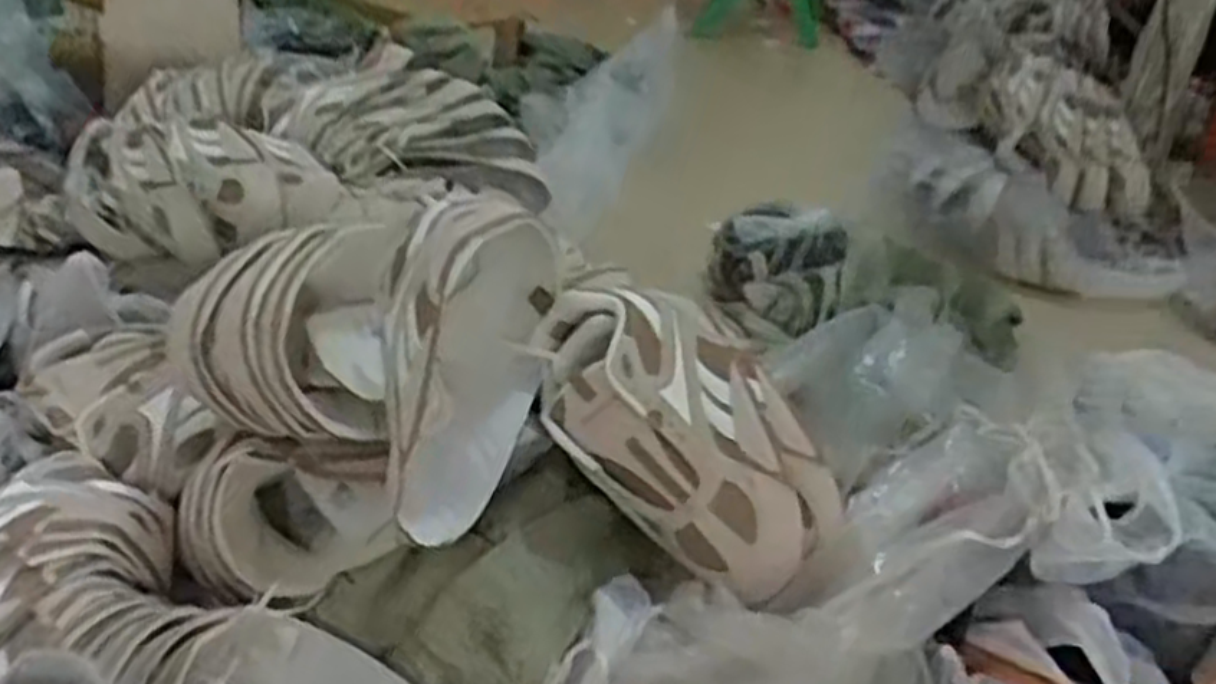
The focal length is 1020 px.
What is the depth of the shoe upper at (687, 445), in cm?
82.7
